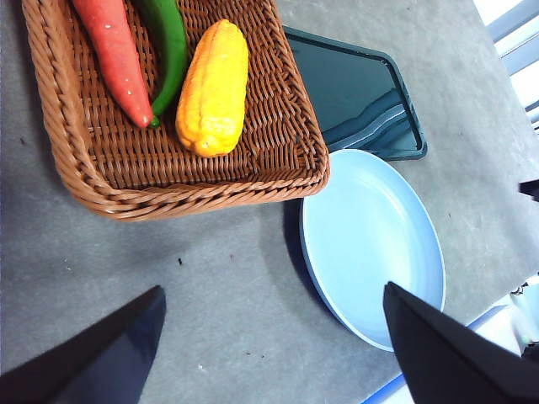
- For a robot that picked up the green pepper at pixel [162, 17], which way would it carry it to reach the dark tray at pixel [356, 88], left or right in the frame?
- Right
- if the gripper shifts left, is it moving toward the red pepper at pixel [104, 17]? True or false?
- True
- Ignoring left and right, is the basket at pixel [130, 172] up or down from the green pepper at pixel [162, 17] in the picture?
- Down
